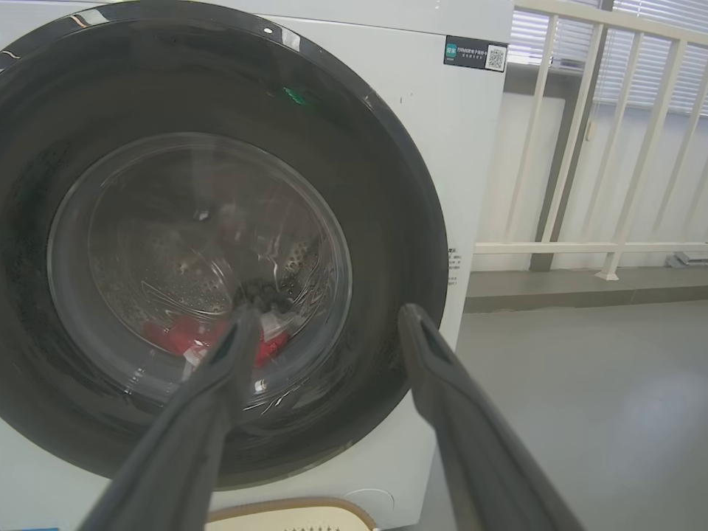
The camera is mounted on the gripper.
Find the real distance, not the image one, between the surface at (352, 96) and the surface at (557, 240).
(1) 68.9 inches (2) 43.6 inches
(1)
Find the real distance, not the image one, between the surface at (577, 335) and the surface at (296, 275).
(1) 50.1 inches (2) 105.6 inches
(1)
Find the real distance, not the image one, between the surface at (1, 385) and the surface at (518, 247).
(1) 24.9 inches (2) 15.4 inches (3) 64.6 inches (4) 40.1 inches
(3)
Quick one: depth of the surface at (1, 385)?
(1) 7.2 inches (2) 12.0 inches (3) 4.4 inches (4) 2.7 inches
(2)
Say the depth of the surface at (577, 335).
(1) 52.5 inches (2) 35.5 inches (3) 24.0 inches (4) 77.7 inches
(1)
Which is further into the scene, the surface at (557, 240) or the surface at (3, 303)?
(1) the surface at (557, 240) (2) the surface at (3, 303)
(1)
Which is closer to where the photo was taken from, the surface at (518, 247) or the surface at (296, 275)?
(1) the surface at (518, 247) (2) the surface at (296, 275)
(2)
